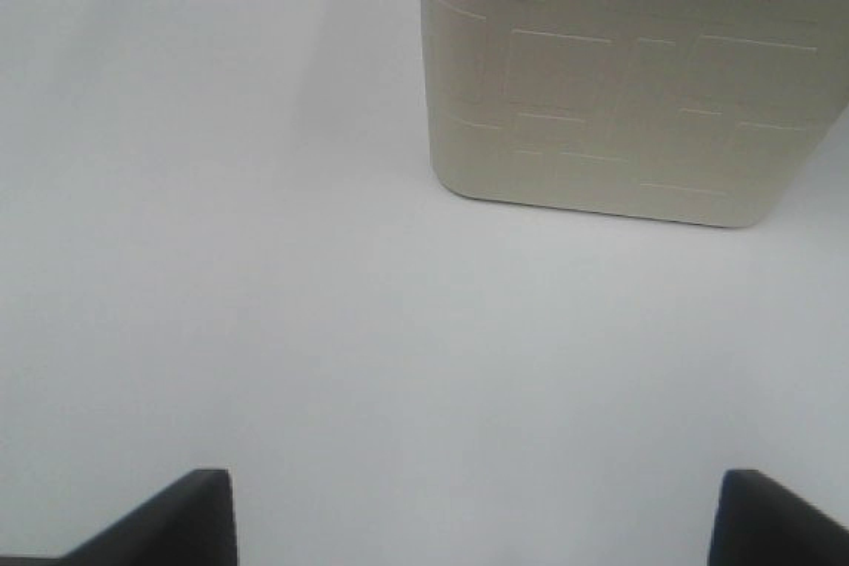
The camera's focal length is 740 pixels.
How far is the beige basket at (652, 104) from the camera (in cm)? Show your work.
True size ≈ 21.6 cm
Edge pixels: (427, 114), (840, 114)
Apparent size = 840 − 427 = 413 px
Distance = focal length × true size ÷ apparent size = 740 × 21.6 ÷ 413 = 38.7 cm
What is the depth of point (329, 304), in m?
0.424
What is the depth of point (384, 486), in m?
0.359
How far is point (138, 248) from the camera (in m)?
0.443
